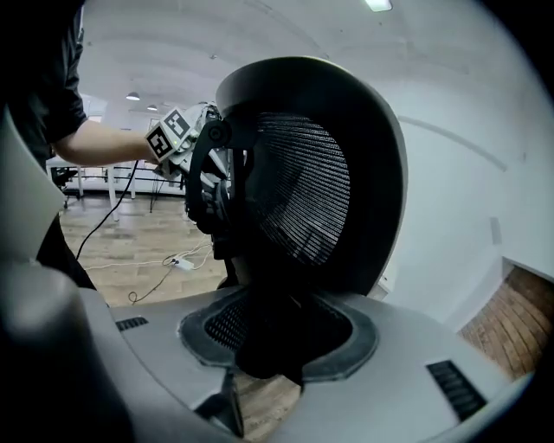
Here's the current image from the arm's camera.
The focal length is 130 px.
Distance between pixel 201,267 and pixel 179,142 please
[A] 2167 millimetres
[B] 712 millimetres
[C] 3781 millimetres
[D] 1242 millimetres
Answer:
D
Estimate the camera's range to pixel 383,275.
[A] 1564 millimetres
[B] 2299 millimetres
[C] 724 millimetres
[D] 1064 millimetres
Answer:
C
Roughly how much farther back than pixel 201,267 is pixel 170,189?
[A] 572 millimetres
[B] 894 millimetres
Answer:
B
